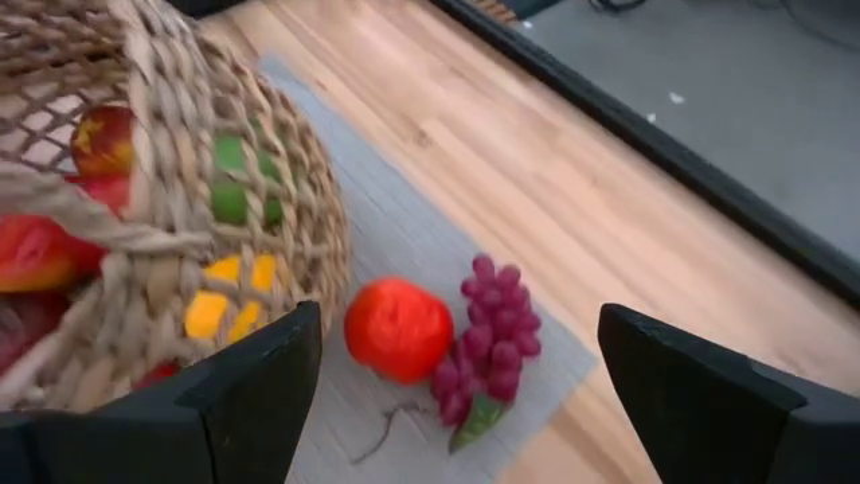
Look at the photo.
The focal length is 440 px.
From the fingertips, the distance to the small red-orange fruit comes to 176 mm.
